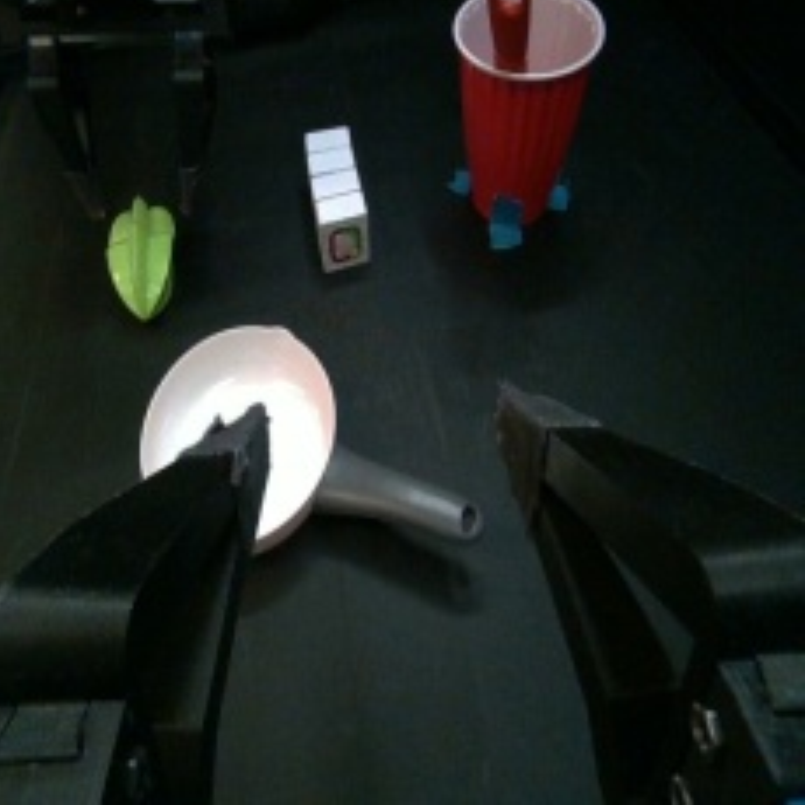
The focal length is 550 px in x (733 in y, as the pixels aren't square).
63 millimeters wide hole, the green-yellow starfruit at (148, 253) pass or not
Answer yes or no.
Yes.

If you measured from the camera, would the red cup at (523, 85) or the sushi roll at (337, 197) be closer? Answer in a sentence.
Looking at the red cup at (523, 85) and the sushi roll at (337, 197), what sits nearer the lens is the red cup.

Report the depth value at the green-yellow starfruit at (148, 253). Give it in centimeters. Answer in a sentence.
The distance between the lens and the green-yellow starfruit at (148, 253) is 41.1 centimeters.

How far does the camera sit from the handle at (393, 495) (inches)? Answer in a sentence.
The handle at (393, 495) is at a depth of 11.8 inches.

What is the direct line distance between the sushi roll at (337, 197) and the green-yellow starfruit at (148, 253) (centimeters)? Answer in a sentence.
The distance from the sushi roll at (337, 197) to the green-yellow starfruit at (148, 253) is 14.5 centimeters.

